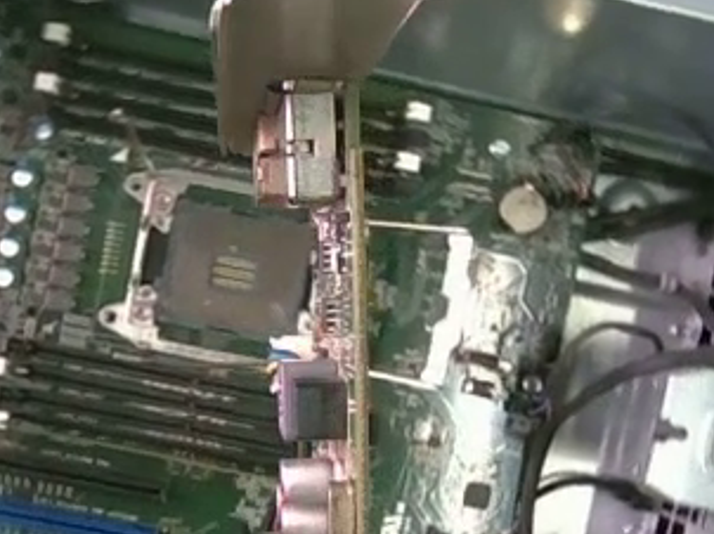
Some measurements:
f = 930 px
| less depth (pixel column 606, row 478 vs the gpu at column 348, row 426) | The gpu at column 348, row 426. |
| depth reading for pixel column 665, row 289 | 42.9 cm. |
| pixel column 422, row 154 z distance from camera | 39.2 cm. |
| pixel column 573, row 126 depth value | 41.0 cm. |
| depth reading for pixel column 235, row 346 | 38.3 cm. |
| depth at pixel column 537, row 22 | 29.9 cm. |
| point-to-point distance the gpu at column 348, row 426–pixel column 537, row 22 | 19.7 cm. |
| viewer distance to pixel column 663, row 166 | 42.8 cm. |
